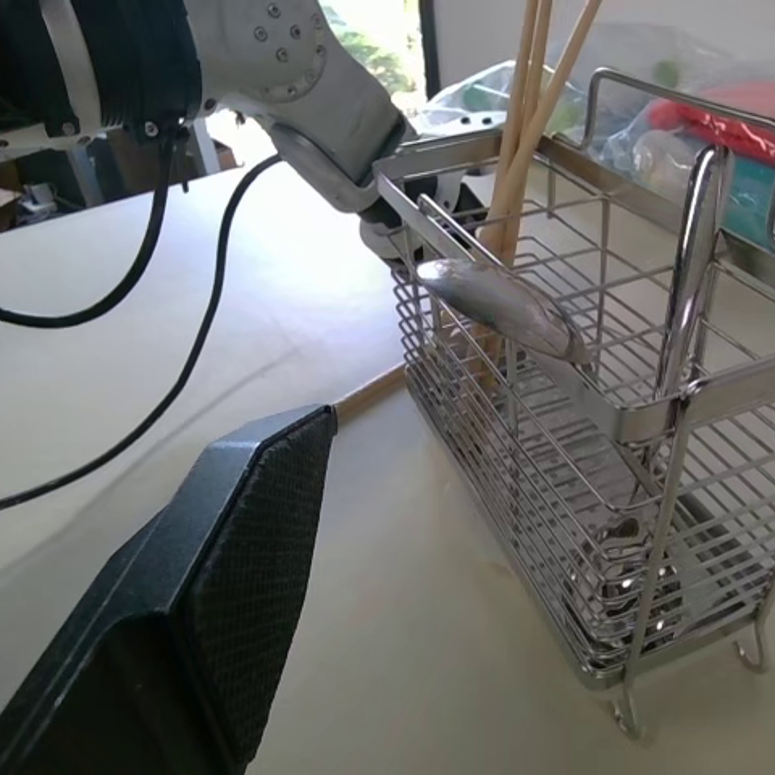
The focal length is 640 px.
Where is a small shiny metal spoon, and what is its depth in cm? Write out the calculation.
Pixel: (488, 294)
Endpoints: (428, 262), (585, 346)
Apparent size = sqrt((585 - 428)^2 + (346 - 262)^2) = 178 px
True size ≈ 4.5 cm
Distance = focal length * true size / apparent size = 640 * 4.5 / 178 = 16.2 cm
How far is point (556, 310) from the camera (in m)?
0.163
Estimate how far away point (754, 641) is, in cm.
24.3
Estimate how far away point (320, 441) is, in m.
0.096
